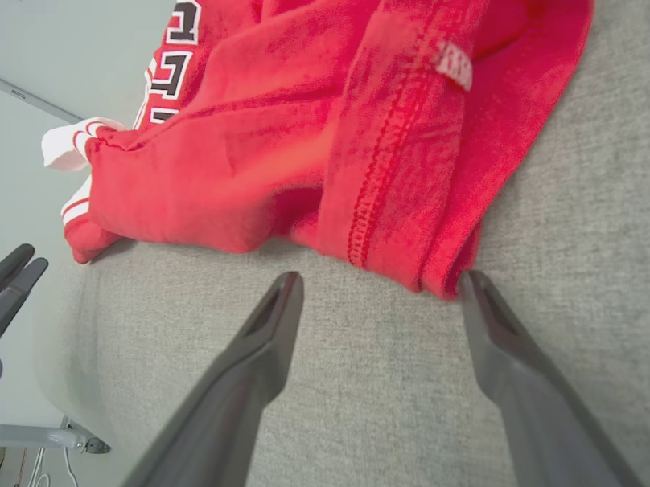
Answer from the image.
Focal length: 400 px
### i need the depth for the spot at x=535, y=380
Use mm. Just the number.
68

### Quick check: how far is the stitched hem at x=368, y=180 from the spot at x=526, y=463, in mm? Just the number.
66

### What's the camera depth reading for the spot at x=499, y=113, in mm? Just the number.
97

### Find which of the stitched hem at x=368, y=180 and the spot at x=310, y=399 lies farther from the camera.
spot at x=310, y=399

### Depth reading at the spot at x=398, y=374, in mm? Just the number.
116

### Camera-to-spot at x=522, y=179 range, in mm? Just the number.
94

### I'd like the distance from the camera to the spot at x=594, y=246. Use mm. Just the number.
79

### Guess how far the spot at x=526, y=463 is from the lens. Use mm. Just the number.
64

